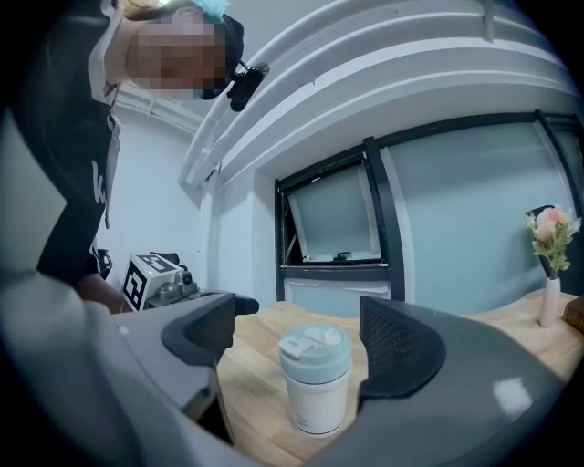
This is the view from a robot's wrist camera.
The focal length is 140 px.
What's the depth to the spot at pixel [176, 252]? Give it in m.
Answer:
I'd say 1.402 metres.
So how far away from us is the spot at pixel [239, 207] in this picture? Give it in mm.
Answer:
The spot at pixel [239, 207] sits about 1287 millimetres away.
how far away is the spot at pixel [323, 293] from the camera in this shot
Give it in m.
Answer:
Around 1.018 metres.
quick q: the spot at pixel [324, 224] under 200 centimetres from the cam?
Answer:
yes
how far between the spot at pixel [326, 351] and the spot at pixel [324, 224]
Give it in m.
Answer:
Looks like 1.183 metres.
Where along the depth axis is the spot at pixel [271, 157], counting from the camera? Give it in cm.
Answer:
About 106.1 centimetres from the camera.
